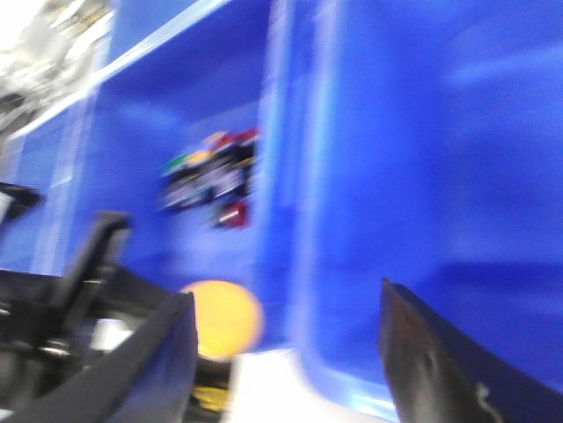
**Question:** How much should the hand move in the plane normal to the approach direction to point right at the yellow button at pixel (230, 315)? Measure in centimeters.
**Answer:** left 2.4 centimeters, down 4.2 centimeters

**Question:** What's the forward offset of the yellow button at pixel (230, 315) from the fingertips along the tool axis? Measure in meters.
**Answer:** around 0.063 meters

